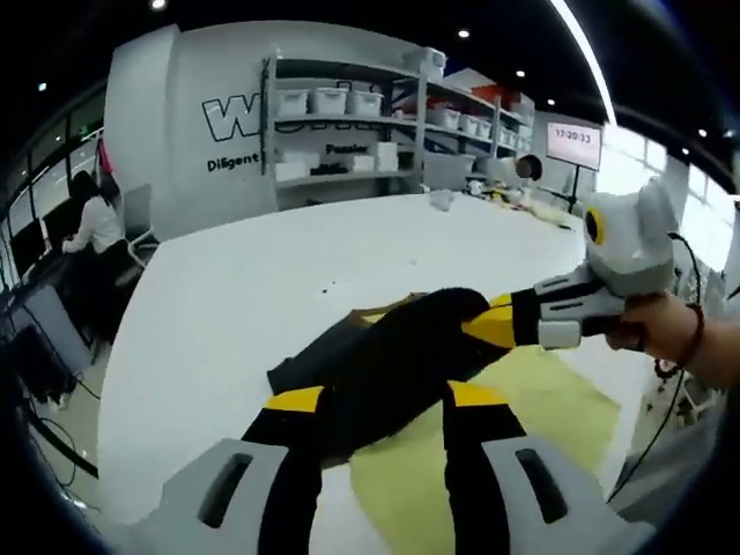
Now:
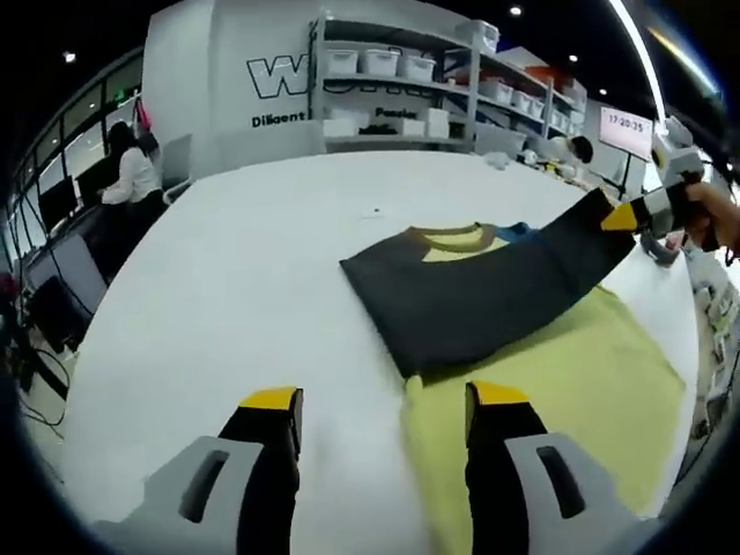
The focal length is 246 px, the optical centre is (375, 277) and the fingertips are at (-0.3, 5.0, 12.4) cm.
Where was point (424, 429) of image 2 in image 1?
[375, 491]
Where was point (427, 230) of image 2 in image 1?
[367, 311]
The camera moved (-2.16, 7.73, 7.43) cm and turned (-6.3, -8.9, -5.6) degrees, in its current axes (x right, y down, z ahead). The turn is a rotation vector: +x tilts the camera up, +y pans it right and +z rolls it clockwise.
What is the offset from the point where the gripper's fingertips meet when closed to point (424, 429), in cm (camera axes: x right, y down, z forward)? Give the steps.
In image 1: (375, 491)
Lens distortion: too large to triangulate
Depth by eye ≈ 13.1 cm
Right of the camera ≈ 3.1 cm
Down from the camera ≈ 9.6 cm
From the fingertips = (right, down, depth) − fingertips = (3.1, 9.6, 13.1) − (-0.3, 5.0, 12.4) = (3.4, 4.6, 0.7) cm
Between the fingers? no
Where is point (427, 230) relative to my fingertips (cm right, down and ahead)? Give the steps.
In image 1: (367, 311)
Lens distortion: small
Without the rotation = (367, 311) rotated by (6.3, 8.9, 5.6) degrees = (403, 285)
Shift in y = 285 − 230 = 55 px
Pixels from centre = 285 − 277 = 8 px
Depth = (focal length × move down − pixels from centre × move ahead) / shift = (246 × 7.73 − 8 × 7.43) / 55 = (1901.58 − 59.44) / 55 = 1842.14 / 55 = 33.5 cm
Right of the camera ≈ 7.2 cm
Down from the camera ≈ -6.5 cm
From the fingertips = (right, down, depth) − fingertips = (7.2, -6.5, 33.5) − (-0.3, 5.0, 12.4) = (7.5, -11.5, 21.1) cm
Between the fingers? no
